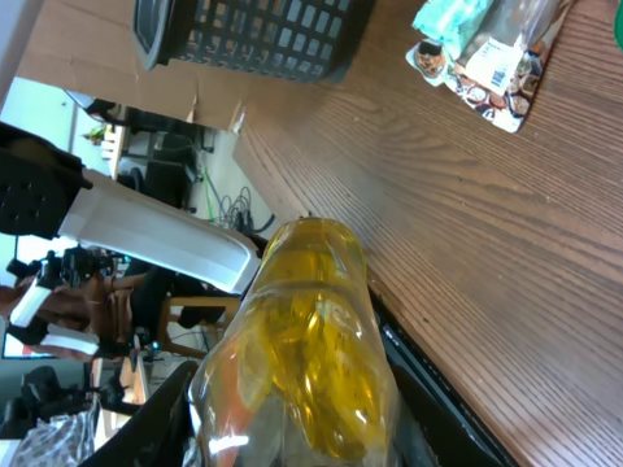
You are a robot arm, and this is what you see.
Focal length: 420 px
Find out if the surface at [222, 116] is farther than 90 inches from the camera

No

Find out if the surface at [499, 375] is farther than 40 inches from the camera

No

Find out if the surface at [183, 161] is farther than 70 inches from the camera

Yes

Find out if the surface at [530, 95] is farther than 6 inches from the camera

Yes

Find out if the surface at [556, 142] is farther than 8 inches from the camera

Yes

Find out if the surface at [412, 68] is farther than 10 inches from the camera

Yes

What's the camera's distance to the surface at [493, 273]?

15.9 inches

What distance separates the surface at [530, 95] from the surface at [493, 273]?

6.5 inches

